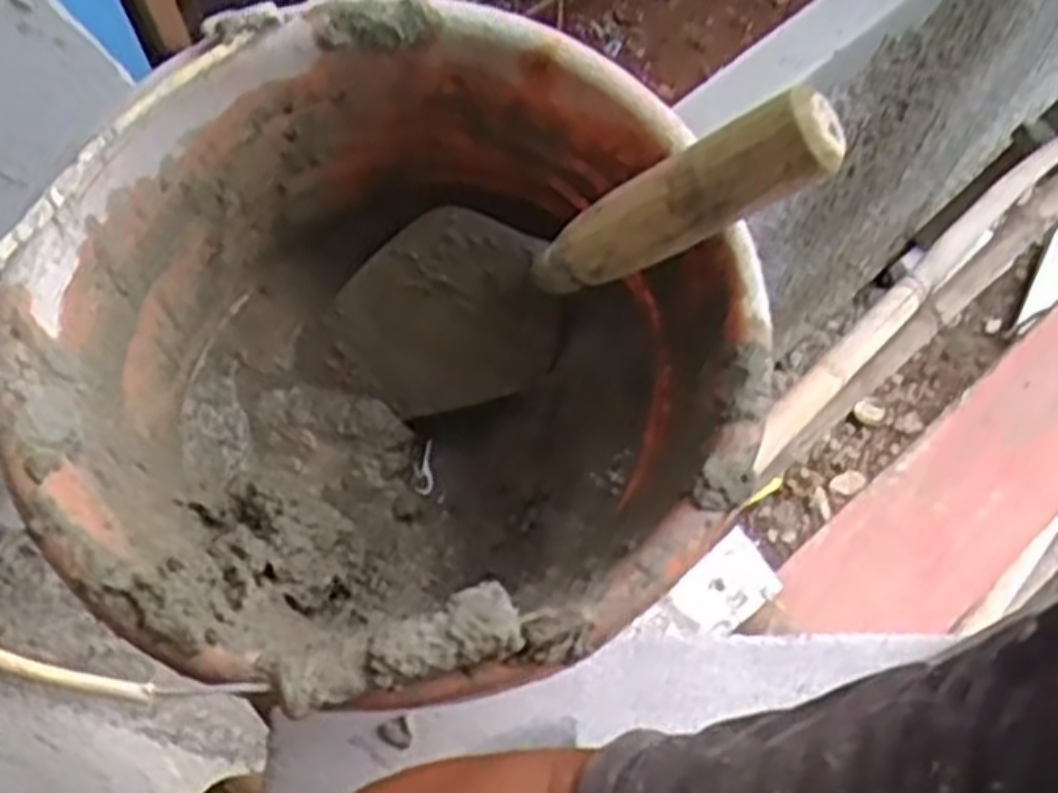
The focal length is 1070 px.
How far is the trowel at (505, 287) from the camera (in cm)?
46.1
